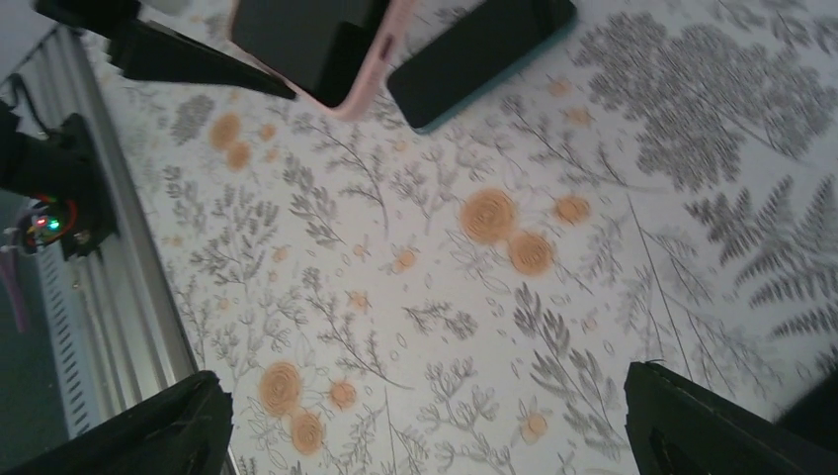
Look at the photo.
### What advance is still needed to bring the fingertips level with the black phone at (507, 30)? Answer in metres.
Something like 0.289 m.

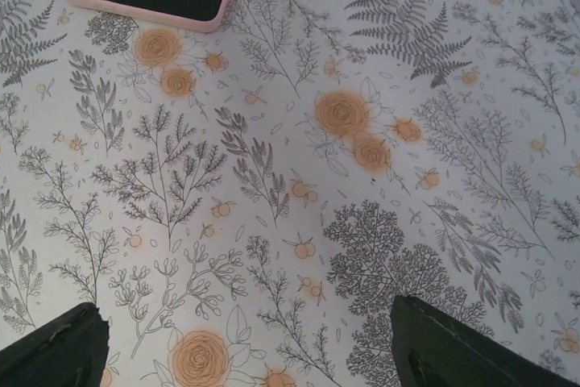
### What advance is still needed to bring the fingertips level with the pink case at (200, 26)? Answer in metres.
Something like 0.270 m.

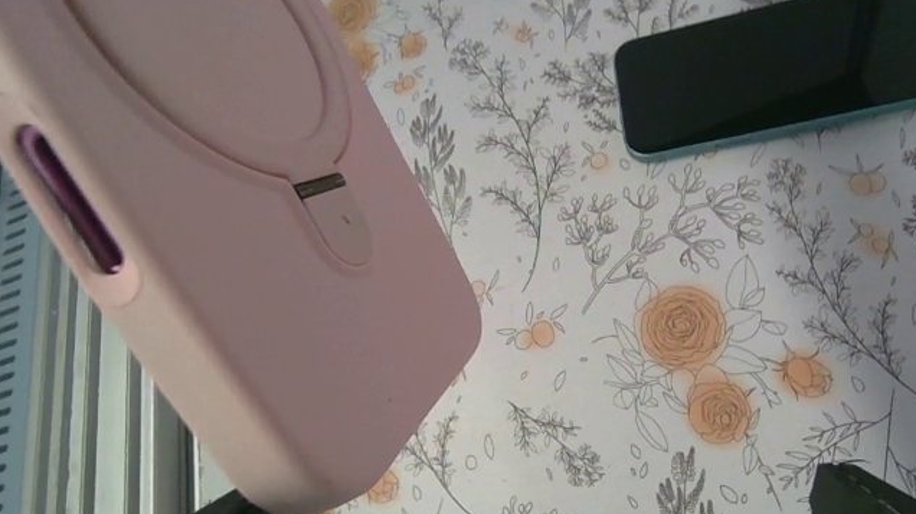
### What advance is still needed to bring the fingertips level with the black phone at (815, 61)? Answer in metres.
Something like 0.242 m.

